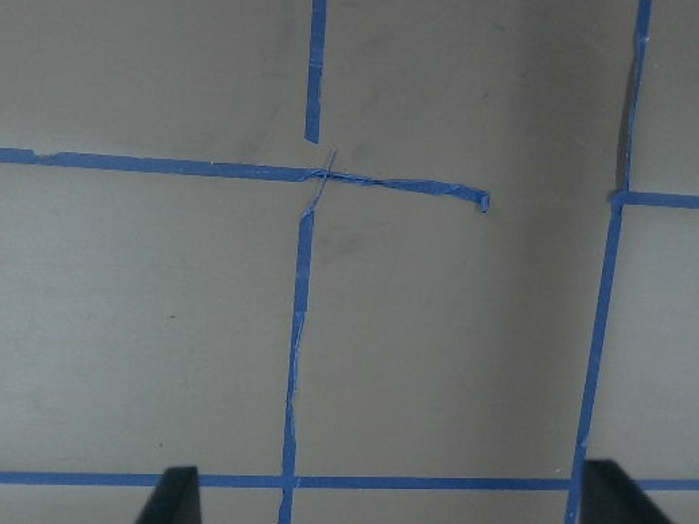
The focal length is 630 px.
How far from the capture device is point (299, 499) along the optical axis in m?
0.49

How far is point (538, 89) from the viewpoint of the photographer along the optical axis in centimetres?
45.6

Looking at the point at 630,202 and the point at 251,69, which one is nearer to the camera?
the point at 251,69

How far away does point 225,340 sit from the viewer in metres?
0.46

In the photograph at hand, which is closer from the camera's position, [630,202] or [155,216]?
[155,216]

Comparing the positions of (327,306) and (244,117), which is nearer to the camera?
(244,117)

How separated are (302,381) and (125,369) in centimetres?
13.0

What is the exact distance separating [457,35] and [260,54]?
139mm

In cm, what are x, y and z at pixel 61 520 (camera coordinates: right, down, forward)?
(-21.8, 19.6, 47.2)

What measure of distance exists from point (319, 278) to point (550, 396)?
20.9cm

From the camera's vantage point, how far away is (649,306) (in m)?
0.50

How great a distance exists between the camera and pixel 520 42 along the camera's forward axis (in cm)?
44.8

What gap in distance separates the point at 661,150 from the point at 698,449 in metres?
0.25

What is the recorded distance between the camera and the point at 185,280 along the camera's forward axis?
451mm

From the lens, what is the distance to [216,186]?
0.44 meters

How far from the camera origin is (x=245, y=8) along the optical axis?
1.384ft

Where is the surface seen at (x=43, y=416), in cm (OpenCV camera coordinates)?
(-22.4, 11.4, 45.6)

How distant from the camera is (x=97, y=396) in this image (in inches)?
18.03

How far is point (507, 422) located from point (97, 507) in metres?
0.32

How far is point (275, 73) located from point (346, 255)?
13.9cm

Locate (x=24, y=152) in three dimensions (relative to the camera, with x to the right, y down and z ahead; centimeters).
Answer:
(-22.1, -7.4, 42.1)
